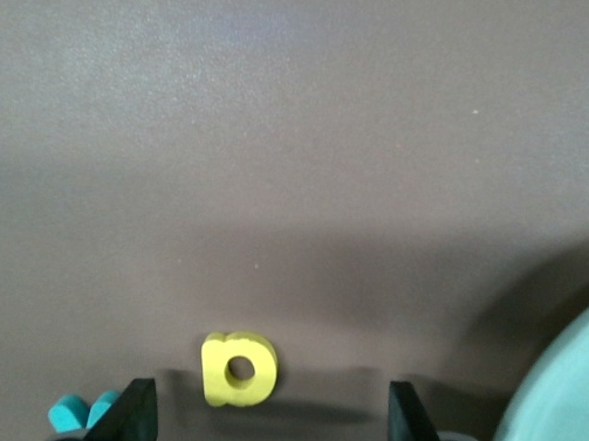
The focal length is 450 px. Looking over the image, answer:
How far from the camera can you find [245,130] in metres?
0.150

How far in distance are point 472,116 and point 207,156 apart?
8.8 cm

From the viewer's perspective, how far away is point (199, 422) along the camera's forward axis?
0.531 feet

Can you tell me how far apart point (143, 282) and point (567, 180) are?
0.481 ft

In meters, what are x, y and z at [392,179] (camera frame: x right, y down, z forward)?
(0.033, -0.014, 0.149)

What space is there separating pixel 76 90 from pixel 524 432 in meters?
0.175

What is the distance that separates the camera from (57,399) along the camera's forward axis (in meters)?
0.164

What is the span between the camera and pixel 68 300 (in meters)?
0.159

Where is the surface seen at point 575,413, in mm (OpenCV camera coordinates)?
(94, 65, 146)

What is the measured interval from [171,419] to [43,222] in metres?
0.083

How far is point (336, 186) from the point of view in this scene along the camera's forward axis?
15.1cm

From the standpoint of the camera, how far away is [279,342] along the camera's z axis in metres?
0.157

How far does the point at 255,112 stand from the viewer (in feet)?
0.490

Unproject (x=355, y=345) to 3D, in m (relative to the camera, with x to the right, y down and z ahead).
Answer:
(0.021, 0.044, 0.156)

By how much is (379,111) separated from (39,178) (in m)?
0.117

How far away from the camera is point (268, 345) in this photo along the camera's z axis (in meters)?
0.155

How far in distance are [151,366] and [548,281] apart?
14.1 cm

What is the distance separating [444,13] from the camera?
0.470 ft
